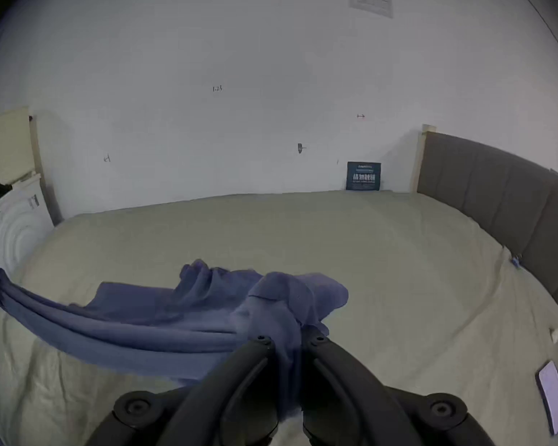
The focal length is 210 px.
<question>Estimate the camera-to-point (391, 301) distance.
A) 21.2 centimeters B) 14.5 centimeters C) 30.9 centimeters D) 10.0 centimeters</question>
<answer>C</answer>
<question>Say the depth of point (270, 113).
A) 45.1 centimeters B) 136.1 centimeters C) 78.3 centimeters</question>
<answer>C</answer>
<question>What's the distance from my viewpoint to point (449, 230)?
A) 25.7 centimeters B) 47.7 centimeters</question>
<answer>B</answer>
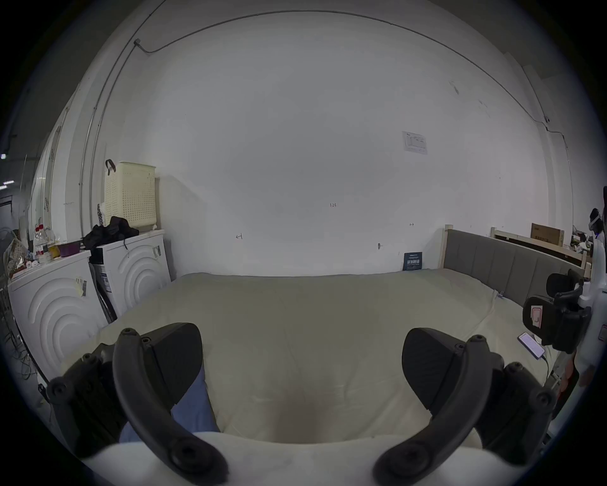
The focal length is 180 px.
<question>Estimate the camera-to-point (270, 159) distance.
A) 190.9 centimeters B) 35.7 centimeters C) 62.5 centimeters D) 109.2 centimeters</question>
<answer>D</answer>
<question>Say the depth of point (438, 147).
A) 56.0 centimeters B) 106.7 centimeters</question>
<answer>B</answer>
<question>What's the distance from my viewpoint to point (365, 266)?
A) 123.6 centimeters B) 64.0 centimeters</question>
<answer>A</answer>
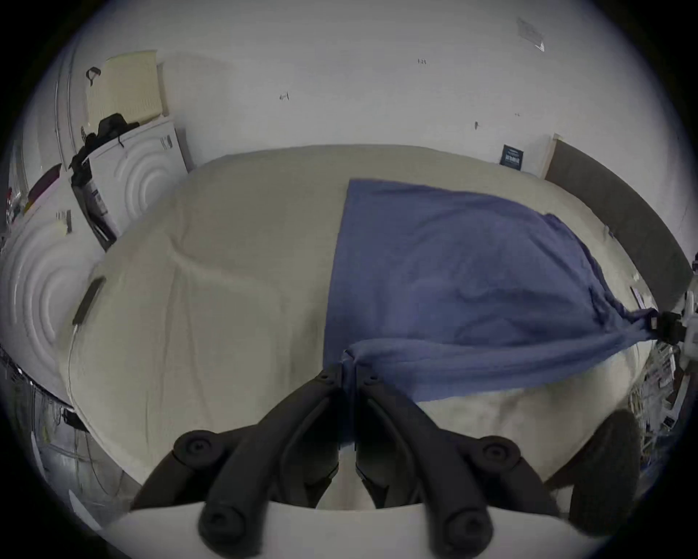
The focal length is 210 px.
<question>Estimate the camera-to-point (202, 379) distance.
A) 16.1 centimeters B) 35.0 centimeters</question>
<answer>A</answer>
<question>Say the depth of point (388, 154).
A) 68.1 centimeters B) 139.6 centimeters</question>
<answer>A</answer>
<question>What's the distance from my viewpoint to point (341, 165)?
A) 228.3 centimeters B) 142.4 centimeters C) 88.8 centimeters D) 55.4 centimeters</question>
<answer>D</answer>
